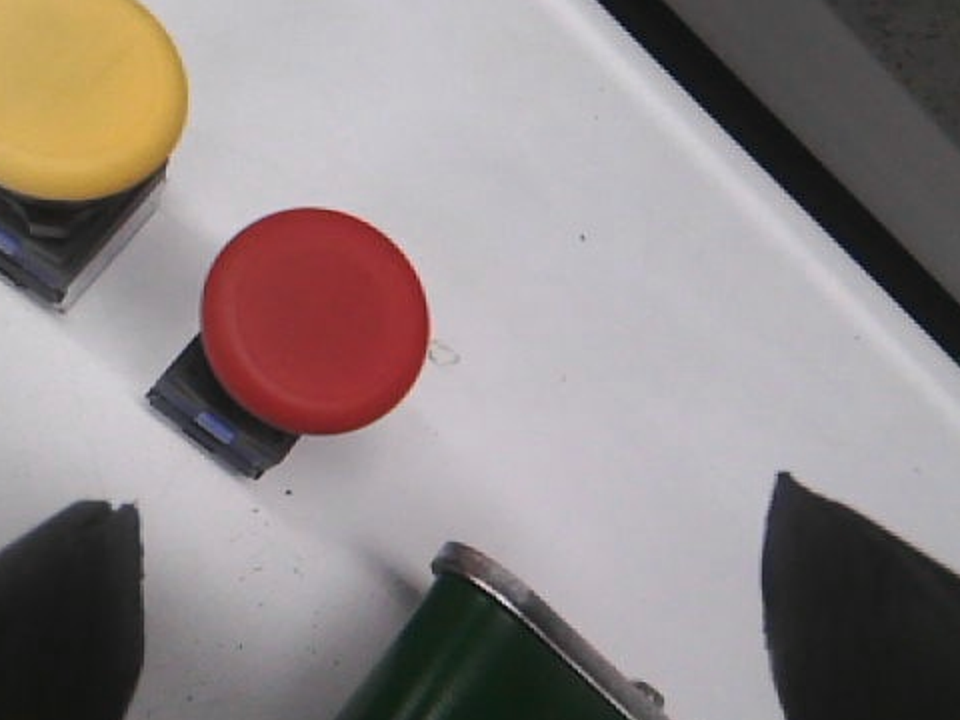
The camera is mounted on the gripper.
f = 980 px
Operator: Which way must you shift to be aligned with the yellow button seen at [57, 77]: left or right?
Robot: Looks like left.
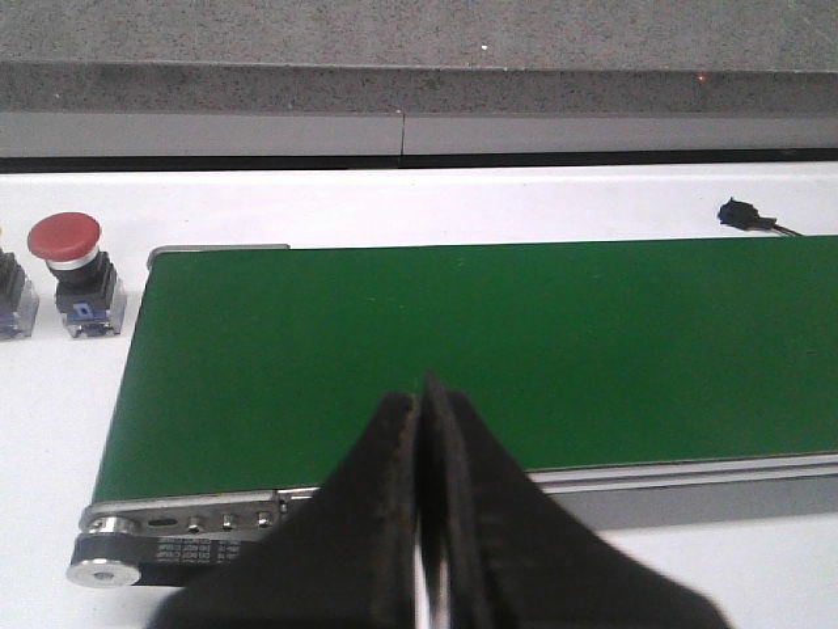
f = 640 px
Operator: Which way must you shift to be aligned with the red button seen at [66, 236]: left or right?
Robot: Looks like left.
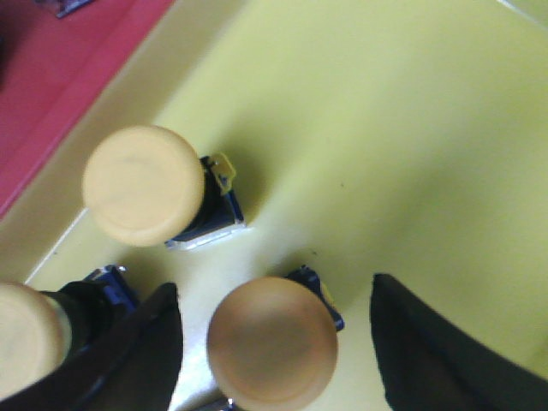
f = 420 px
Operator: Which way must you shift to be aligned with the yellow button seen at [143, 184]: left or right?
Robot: Looks like left.
